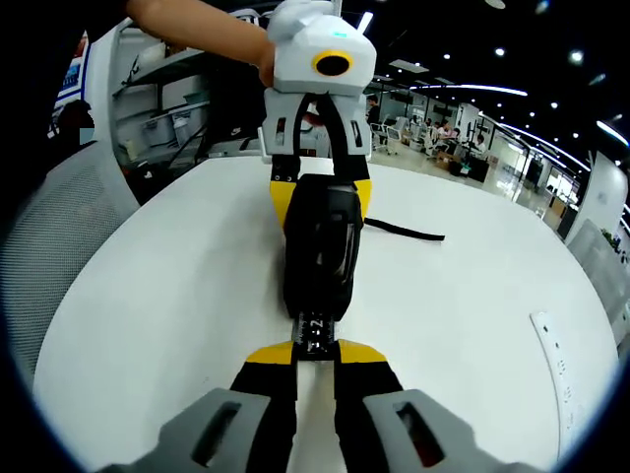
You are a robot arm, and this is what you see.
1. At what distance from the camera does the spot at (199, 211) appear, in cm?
The spot at (199, 211) sits about 25.1 cm away.
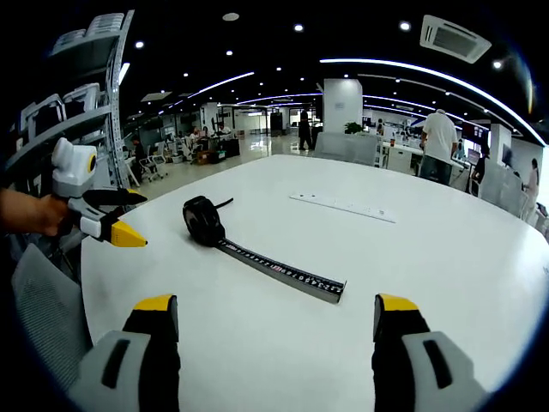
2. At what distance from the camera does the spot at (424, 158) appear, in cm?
The spot at (424, 158) sits about 201.0 cm away.
